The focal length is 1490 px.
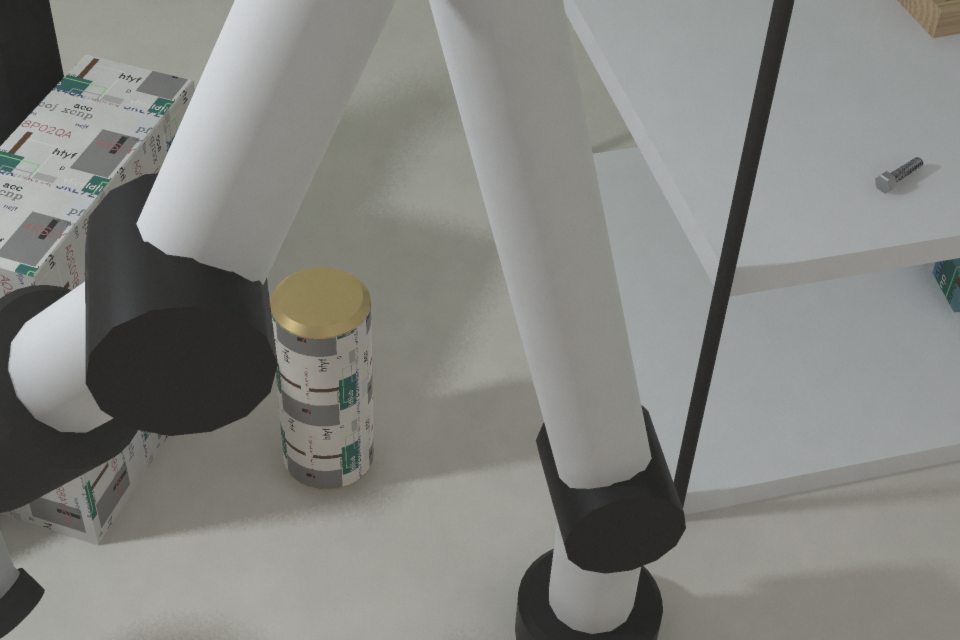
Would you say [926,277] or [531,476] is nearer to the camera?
[531,476]

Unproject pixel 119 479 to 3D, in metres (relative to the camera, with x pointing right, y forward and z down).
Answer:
(-0.202, 0.834, 0.089)

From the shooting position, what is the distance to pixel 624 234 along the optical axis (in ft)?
3.299

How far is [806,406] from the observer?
902mm

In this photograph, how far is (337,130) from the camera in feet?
3.607

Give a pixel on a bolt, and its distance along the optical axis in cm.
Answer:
[898,174], 77.1 cm

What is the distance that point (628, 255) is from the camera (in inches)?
39.02

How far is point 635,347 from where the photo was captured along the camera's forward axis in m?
0.931

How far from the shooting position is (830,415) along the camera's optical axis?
897 millimetres

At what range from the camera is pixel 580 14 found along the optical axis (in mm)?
877

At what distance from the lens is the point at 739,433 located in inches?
34.82

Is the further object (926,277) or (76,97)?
(926,277)

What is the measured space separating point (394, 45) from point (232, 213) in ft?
2.465

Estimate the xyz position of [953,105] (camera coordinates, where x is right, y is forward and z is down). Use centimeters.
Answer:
(26.2, 82.6, -11.9)

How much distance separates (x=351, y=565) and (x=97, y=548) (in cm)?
14.2

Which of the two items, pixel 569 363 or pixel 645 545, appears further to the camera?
pixel 645 545

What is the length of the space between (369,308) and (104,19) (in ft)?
1.719

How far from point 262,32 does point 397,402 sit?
495mm
